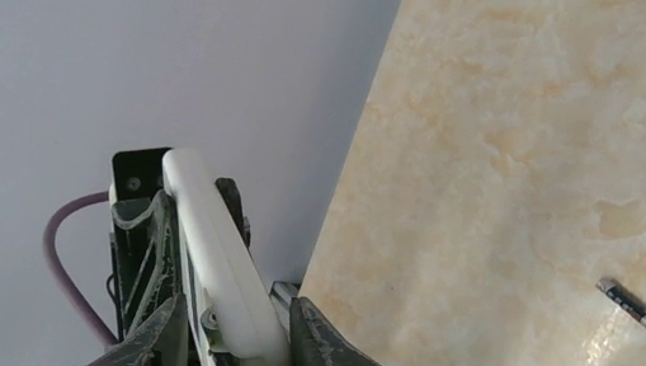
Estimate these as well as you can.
Along the camera's viewing axis, the surface at x=342, y=262 is 662 millimetres out.
The actual distance between the surface at x=273, y=323 and the surface at x=144, y=177 is close to 216 millimetres.
Looking through the camera, the surface at x=231, y=24 is about 616 millimetres away.
